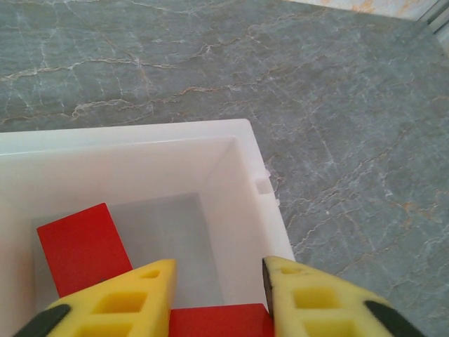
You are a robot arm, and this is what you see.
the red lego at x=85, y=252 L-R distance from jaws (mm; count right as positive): -65
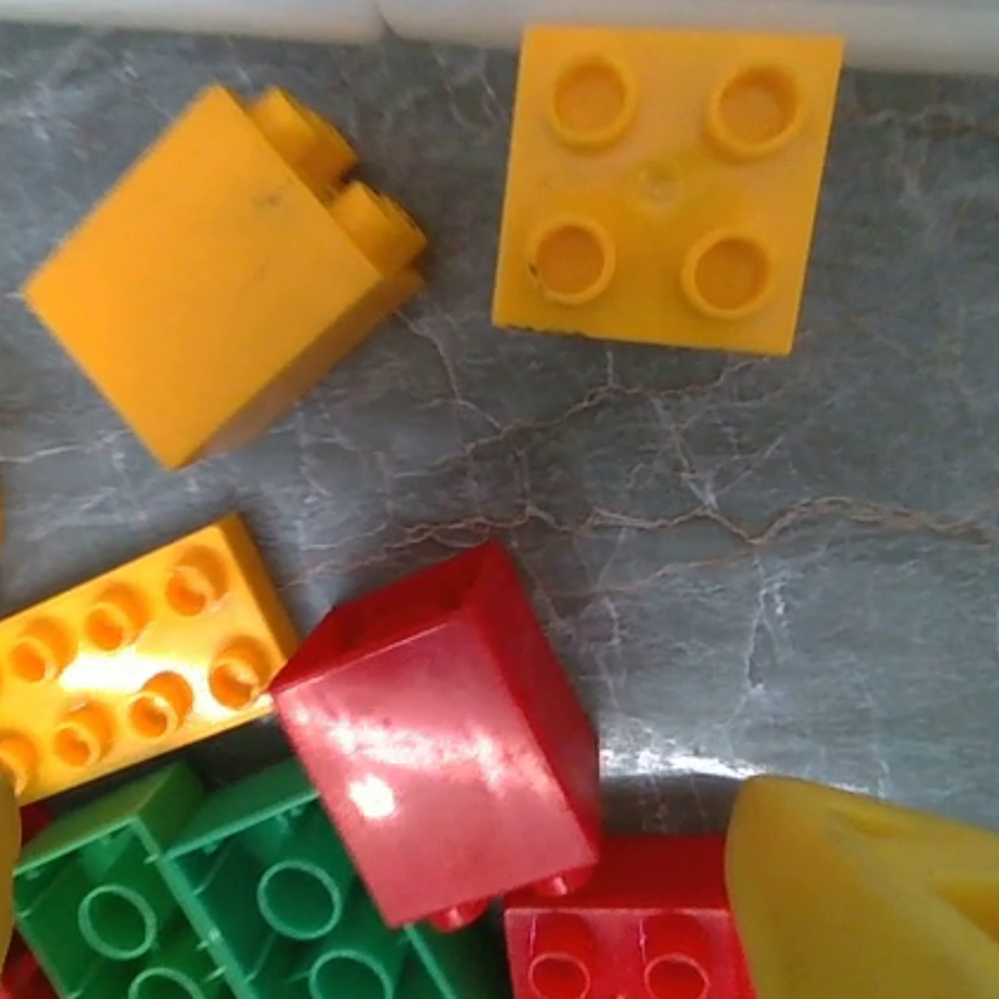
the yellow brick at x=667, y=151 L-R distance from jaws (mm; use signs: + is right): +30
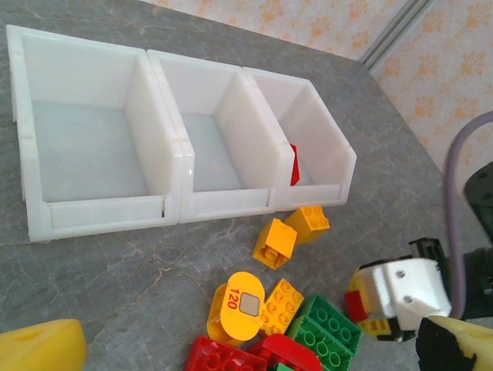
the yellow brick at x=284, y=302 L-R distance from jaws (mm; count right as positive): +37
